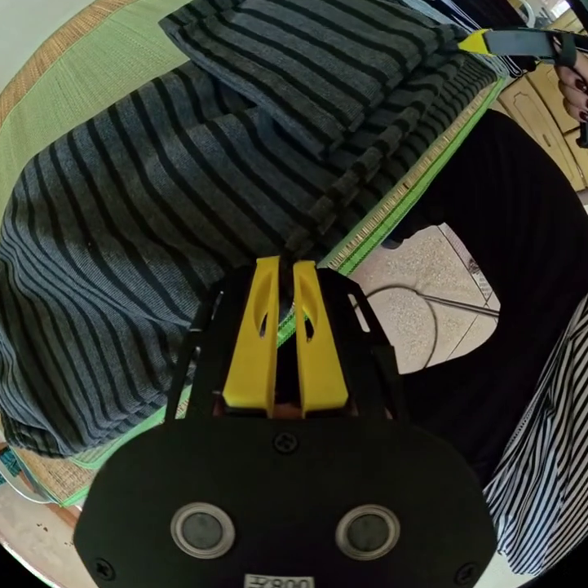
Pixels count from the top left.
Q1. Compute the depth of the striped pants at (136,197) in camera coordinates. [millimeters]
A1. 153 mm

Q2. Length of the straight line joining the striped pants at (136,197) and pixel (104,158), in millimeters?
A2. 57 mm

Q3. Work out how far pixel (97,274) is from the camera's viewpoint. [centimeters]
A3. 13.1 cm

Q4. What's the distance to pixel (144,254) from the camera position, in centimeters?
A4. 13.9 cm

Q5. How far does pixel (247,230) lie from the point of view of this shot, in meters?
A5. 0.172 m

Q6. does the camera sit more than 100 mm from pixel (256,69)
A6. Yes

